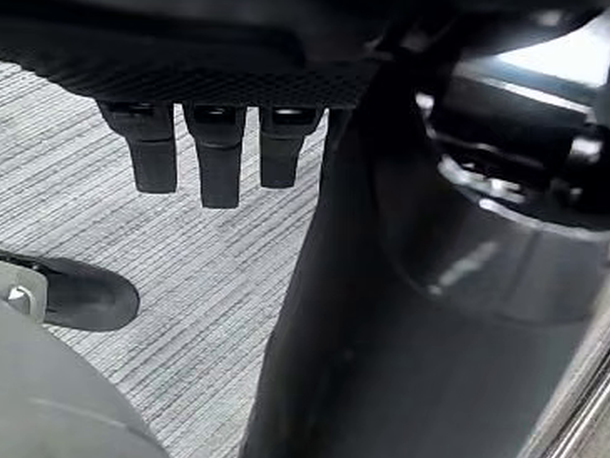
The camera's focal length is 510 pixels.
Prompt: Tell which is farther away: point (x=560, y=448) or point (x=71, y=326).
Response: Point (x=560, y=448)

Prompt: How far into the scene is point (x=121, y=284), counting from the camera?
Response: Approx. 0.551m

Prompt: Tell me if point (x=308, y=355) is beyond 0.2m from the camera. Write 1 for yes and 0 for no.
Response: 0

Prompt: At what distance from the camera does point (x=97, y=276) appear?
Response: Approx. 0.540m

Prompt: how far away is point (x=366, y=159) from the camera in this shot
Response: Approx. 0.064m

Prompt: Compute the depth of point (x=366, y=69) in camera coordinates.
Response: Approx. 0.072m

